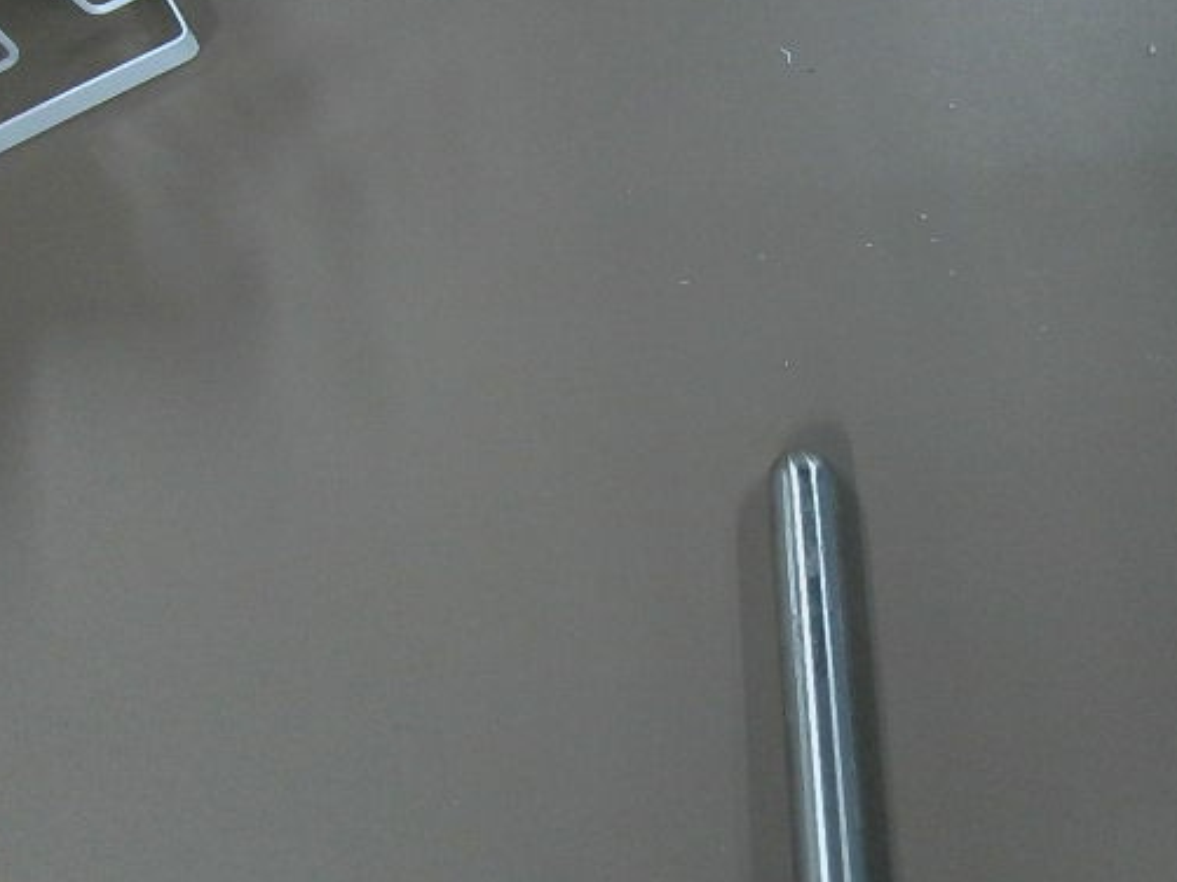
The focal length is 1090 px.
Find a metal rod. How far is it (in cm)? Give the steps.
Position in the image: (807, 550)
Opposite edges: (783, 672), (849, 667)
Size in the image = √((849 − 783)² + (672 − 667)²) = 66 px
Physical size ≈ 2.2 cm
Distance = focal length × physical size ÷ size in the image = 1090 × 2.2 ÷ 66 = 36.3 cm
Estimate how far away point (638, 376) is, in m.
0.40
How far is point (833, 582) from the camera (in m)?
0.37
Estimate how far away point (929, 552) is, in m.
0.39
